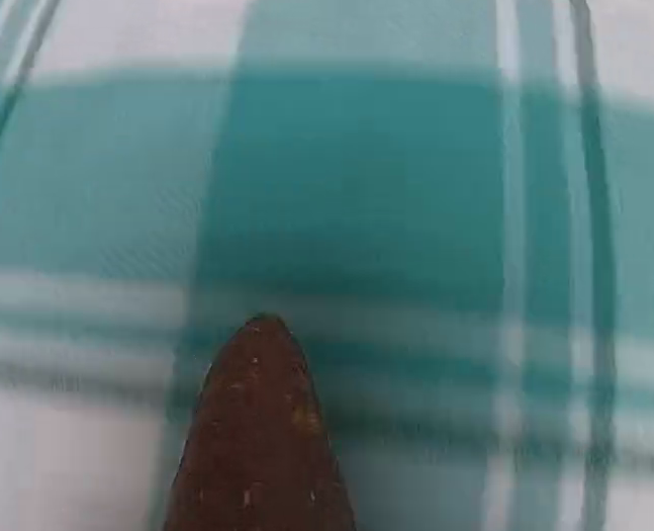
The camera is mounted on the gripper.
- I'd like the distance from the camera to the spot at (x=70, y=272).
- I'd say 157mm.
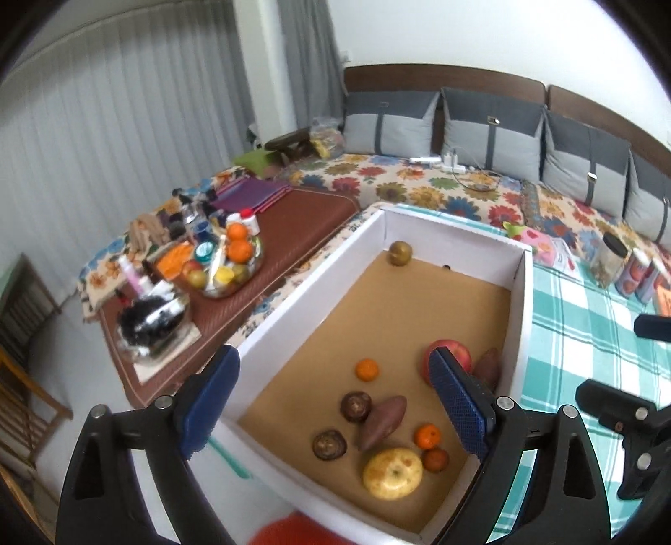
- I'd like the distance from the camera to the spot at (x=281, y=158).
- I'd say 1516mm.
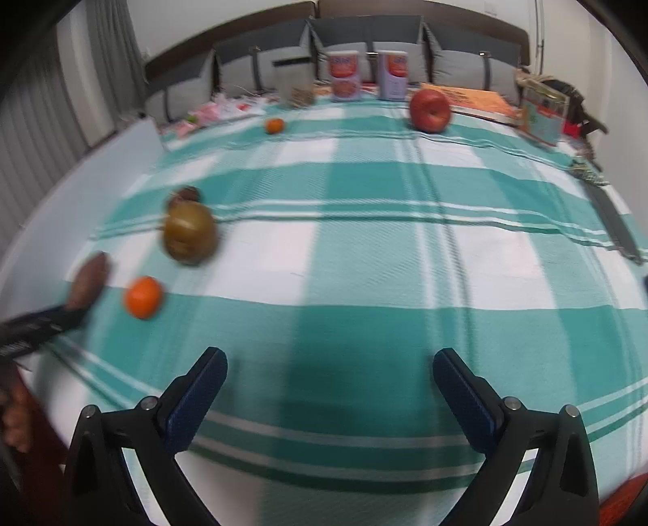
- I'd like the distance from the camera to the spot at (x=260, y=203).
- I'd say 216mm.
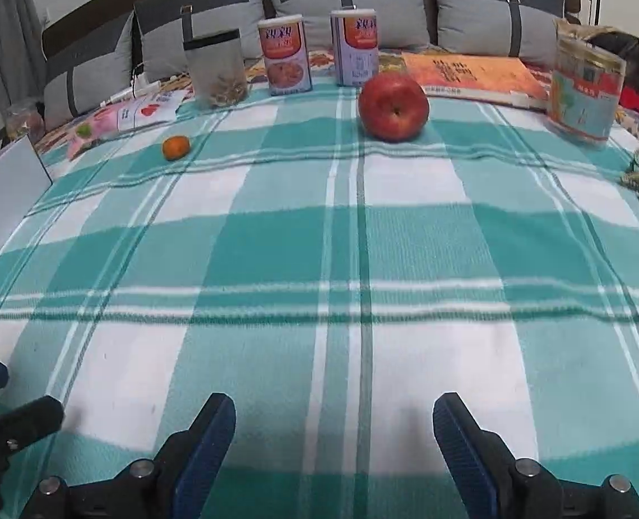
- I'd like the distance from the camera to the spot at (x=305, y=169).
- I'd say 291mm.
